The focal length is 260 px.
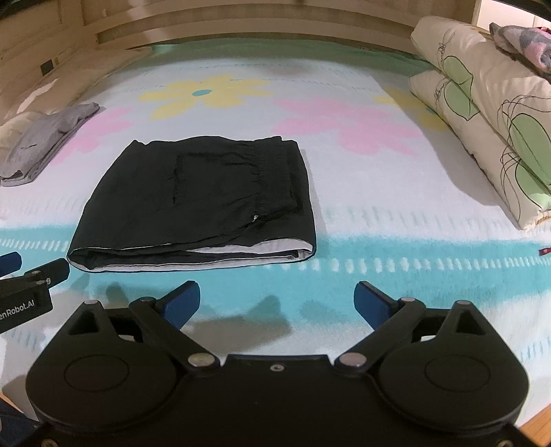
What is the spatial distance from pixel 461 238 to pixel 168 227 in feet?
1.265

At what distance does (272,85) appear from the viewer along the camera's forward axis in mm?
604

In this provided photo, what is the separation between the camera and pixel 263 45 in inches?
34.56

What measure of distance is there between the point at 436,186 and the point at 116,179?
50.4 centimetres

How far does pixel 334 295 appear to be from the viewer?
254mm

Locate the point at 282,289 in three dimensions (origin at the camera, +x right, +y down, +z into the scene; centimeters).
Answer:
(0.4, 6.4, 25.8)

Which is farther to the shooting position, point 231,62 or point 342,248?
point 231,62

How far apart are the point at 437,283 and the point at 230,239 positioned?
0.244 m

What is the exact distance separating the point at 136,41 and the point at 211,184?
1.203 metres

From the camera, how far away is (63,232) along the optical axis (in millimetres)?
291

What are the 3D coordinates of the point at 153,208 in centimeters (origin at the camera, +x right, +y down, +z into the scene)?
(-15.6, -2.2, 29.2)

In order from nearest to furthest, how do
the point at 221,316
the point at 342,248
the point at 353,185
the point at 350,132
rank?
the point at 221,316 < the point at 342,248 < the point at 353,185 < the point at 350,132

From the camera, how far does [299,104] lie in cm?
52.8

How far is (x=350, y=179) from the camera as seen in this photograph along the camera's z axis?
0.366 metres

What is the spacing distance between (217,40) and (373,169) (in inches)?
40.36

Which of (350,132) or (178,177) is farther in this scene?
(350,132)

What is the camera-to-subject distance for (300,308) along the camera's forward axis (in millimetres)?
245

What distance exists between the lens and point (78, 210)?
319mm

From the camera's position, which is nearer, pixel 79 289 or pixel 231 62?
pixel 79 289

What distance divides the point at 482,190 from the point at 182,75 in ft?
2.841

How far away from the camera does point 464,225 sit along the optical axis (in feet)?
1.035

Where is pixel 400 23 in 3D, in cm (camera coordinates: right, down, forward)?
(55.8, -93.6, 80.8)

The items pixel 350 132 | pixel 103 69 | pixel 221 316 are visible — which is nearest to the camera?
pixel 221 316
